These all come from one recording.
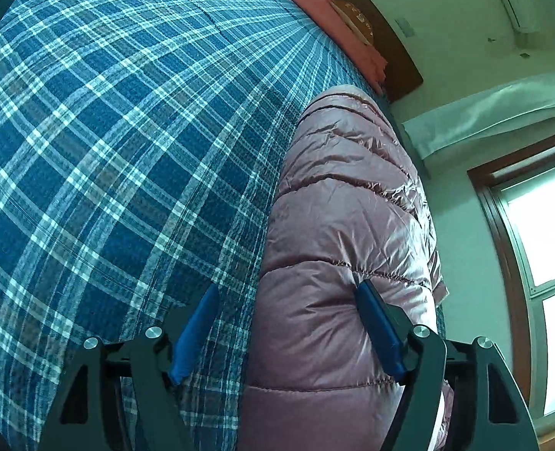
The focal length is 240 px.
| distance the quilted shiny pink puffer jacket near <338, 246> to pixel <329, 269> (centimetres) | 1.4 |
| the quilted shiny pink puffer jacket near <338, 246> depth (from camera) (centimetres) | 11.4 |
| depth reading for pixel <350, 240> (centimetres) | 11.6 |
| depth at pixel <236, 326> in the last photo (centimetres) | 13.7 |
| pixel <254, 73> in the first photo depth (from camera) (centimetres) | 23.4 |
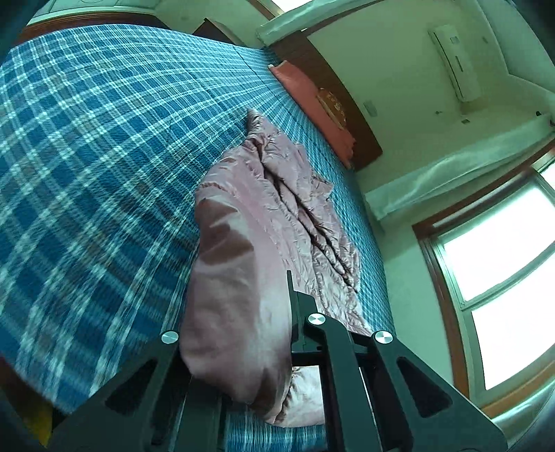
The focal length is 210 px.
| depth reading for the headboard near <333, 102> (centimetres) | 153.1 |
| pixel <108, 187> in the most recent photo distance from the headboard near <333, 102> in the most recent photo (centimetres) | 181.6 |
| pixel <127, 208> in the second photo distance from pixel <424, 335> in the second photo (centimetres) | 117.2 |
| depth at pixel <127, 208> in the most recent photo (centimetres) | 16.9 |
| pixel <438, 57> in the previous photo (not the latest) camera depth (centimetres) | 104.0 |
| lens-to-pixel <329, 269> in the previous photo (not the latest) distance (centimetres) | 10.9 |
